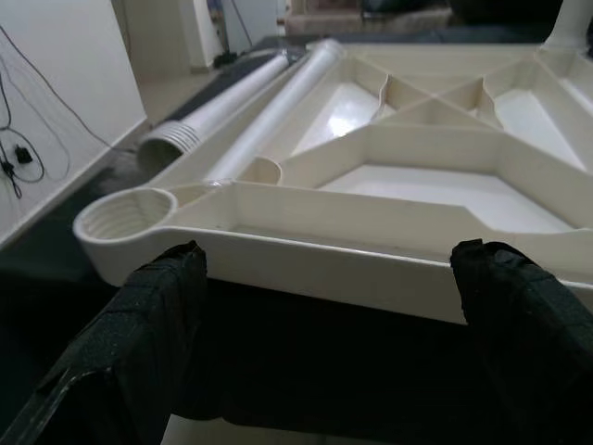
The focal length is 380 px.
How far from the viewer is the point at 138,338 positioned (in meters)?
0.064

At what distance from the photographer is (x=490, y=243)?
0.094 meters

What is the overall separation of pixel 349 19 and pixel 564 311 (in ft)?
3.908

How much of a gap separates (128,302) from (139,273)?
1.4 centimetres

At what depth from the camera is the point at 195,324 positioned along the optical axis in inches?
3.83

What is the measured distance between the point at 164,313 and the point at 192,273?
21 millimetres

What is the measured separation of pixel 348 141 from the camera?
271 mm

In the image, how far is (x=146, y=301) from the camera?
0.234 ft

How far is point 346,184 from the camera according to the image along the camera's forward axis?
265mm

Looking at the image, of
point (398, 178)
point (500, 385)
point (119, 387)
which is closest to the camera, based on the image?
point (119, 387)

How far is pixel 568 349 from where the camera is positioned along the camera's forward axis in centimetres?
6.1

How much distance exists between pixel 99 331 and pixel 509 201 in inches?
9.93

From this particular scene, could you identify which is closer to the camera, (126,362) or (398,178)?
(126,362)

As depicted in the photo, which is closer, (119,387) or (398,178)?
(119,387)

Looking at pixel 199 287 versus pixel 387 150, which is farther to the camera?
pixel 387 150

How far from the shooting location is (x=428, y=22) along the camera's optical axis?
3.524 ft

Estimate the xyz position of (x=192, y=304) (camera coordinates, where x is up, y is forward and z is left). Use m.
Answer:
(-0.021, 0.094, 0.027)

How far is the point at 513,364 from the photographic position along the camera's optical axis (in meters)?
0.075

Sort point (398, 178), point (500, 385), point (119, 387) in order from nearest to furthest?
point (119, 387) < point (500, 385) < point (398, 178)

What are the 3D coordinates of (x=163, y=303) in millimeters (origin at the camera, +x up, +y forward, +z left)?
(-17, 75, 27)

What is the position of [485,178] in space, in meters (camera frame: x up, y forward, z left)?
(0.030, 0.274, -0.135)
